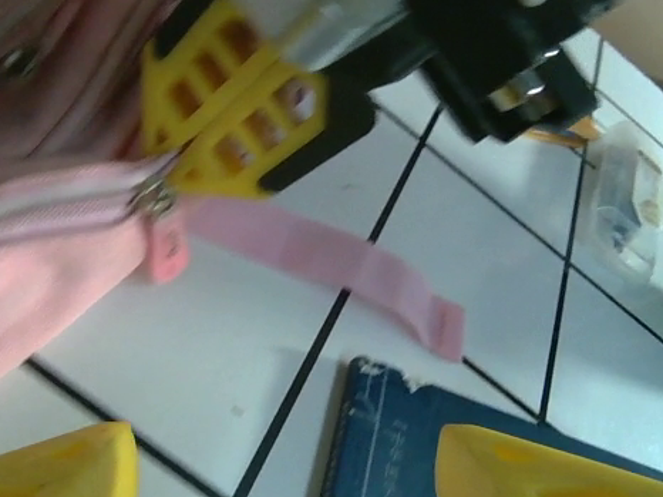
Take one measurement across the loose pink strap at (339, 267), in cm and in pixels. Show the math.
Real size ≈ 12.1 cm
Endpoints: (202, 199), (464, 329)
Apparent size = √((464 - 202)² + (329 - 199)²) = 292 px
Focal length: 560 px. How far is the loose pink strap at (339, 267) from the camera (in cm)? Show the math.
Distance from the camera = focal length · real size / apparent size = 560 · 12.1 / 292 = 23.2 cm
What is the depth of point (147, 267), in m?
0.169
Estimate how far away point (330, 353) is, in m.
0.200
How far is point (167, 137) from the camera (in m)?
0.156
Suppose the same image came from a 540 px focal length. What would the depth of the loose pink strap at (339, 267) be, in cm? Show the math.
Distance from the camera = focal length · real size / apparent size = 540 · 12.1 / 292 = 22.4 cm
